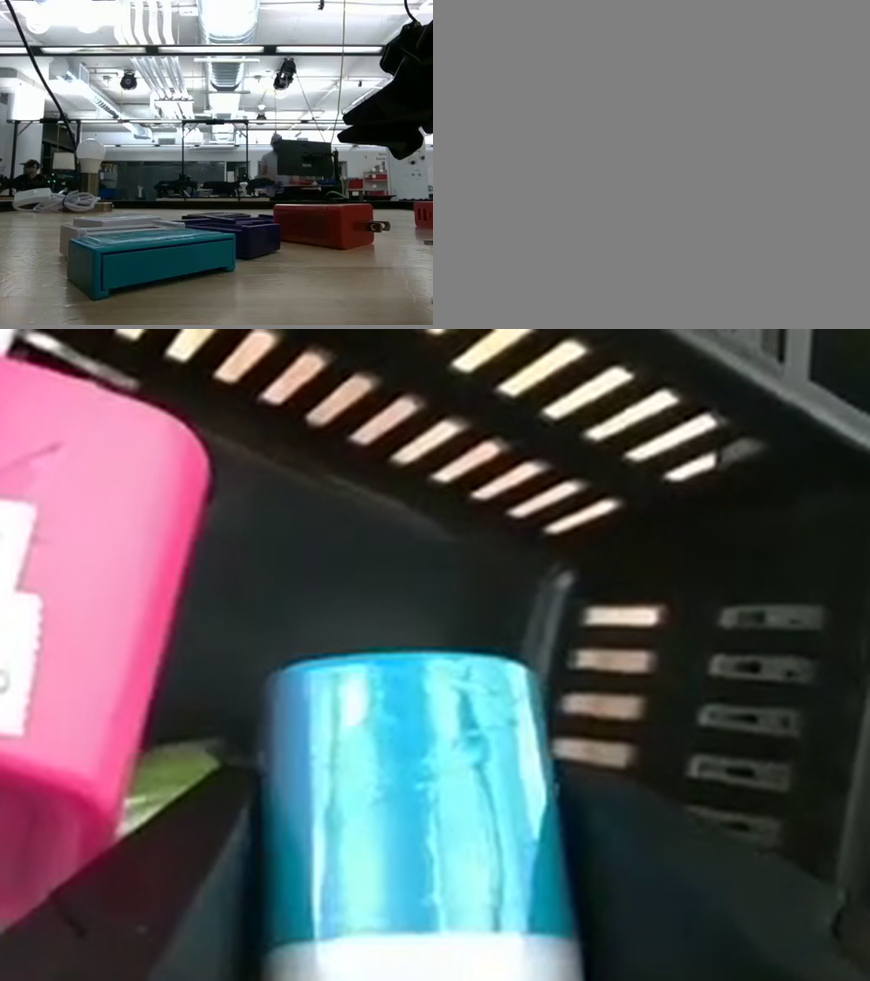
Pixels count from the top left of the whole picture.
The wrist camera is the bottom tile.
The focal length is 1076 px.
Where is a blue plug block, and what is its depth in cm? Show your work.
Pixel: (407, 791)
Edges: (266, 863), (559, 863)
Span in pixels = 559 - 266 = 293 px
Physical span: about 2.6 cm
Depth = focal length * physical span / span in pixels = 1076 * 2.6 / 293 = 9.5 cm
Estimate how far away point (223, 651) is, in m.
0.150
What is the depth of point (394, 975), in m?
0.087
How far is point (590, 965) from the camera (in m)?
0.095
